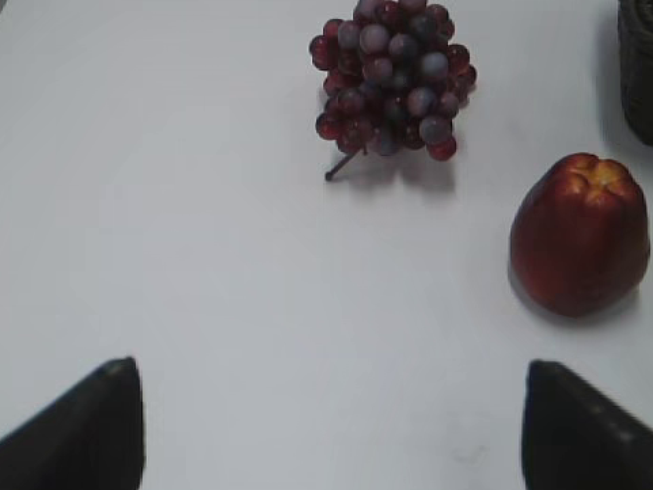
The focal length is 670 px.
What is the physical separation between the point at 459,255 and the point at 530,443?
0.322m

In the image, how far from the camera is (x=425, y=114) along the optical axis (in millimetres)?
453

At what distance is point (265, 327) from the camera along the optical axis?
400 mm

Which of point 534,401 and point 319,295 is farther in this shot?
point 319,295

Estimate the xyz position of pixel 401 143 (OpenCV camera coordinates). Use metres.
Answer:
(0.053, -0.072, 0.471)

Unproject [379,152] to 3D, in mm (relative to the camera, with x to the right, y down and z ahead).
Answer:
(38, -66, 472)

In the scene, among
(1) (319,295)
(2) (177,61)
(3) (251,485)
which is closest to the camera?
(3) (251,485)

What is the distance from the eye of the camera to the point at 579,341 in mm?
398

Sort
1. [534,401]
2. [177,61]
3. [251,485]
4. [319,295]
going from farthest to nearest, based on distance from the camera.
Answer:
[177,61], [319,295], [251,485], [534,401]

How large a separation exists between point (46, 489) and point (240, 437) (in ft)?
0.945

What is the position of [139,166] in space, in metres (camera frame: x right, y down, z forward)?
(-0.135, -0.057, 0.477)

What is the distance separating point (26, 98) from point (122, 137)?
0.304ft

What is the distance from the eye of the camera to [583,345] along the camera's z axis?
39.6 cm

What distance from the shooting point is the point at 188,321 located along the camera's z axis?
0.403 meters

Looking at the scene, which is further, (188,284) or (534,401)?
(188,284)

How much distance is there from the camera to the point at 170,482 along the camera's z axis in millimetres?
347

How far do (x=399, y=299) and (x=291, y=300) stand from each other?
6.7cm

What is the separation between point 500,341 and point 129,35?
39.6cm

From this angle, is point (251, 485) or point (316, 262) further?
point (316, 262)

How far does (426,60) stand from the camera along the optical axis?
1.483 feet

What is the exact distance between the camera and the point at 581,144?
49.2cm

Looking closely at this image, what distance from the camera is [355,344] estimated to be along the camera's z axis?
1.293 ft

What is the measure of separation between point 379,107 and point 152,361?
22.6 cm
